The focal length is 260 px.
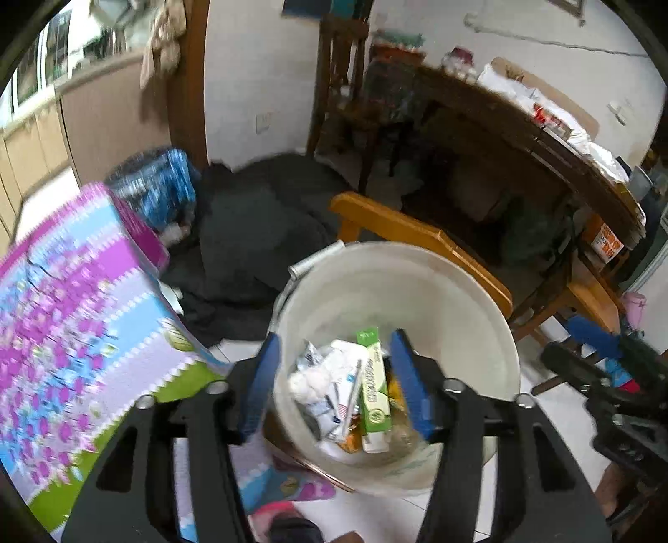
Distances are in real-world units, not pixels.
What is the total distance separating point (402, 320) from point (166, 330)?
306 mm

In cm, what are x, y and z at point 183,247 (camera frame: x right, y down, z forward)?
(-58.4, -10.5, 84.9)

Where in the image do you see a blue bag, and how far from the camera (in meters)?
(163,188), 0.680 meters

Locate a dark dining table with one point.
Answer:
(543, 146)

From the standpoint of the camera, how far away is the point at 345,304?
33.8 centimetres

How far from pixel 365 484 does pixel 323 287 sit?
0.633 ft

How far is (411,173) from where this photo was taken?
56.71 inches

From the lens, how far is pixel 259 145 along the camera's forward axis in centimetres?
111.8

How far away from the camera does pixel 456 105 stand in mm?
421

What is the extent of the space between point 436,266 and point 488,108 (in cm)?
40.1

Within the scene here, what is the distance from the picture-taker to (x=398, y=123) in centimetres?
118.6

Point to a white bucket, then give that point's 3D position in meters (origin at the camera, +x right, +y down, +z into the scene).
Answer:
(468, 301), at (0.161, 0.031, 0.282)

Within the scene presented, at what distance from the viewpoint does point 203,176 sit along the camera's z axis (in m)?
0.872

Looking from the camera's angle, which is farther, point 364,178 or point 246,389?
point 364,178

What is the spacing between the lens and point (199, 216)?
2.690 ft

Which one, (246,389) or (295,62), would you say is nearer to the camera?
(246,389)

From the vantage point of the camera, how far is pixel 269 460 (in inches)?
6.15

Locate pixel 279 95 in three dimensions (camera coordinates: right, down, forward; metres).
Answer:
(-0.270, -0.864, 0.986)

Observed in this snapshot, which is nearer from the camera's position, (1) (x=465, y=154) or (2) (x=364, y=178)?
(1) (x=465, y=154)

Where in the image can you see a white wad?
(311, 378)

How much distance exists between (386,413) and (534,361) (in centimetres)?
98.9
